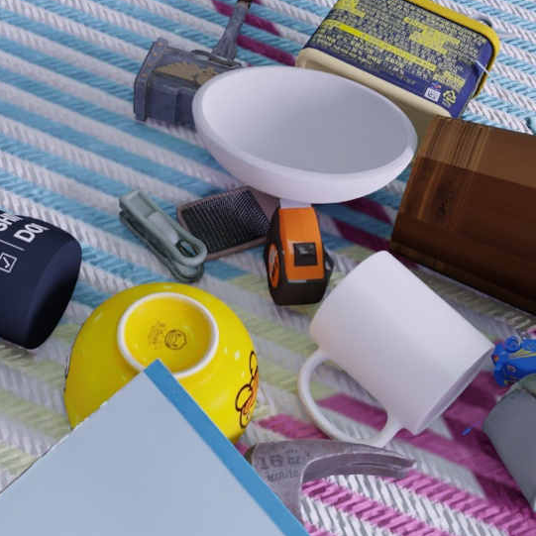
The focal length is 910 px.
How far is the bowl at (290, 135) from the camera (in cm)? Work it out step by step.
Endpoints: (192, 103), (415, 153)
Real size: about 15.3 cm
Size in the image = sqrt((415 - 192)^2 + (153 - 103)^2) = 229 px
Depth = focal length * real size / size in the image = 910 * 15.3 / 229 = 60.8 cm
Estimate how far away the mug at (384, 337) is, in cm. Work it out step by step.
Endpoints: (436, 293), (319, 428)
Real size: about 11.1 cm
Size in the image = sqrt((436 - 319)^2 + (428 - 293)^2) = 179 px
Depth = focal length * real size / size in the image = 910 * 11.1 / 179 = 56.4 cm
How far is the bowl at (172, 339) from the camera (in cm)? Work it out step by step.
Endpoints: (66, 367), (258, 367)
Real size: about 11.3 cm
Size in the image = 258 - 66 = 192 px
Depth = focal length * real size / size in the image = 910 * 11.3 / 192 = 53.6 cm
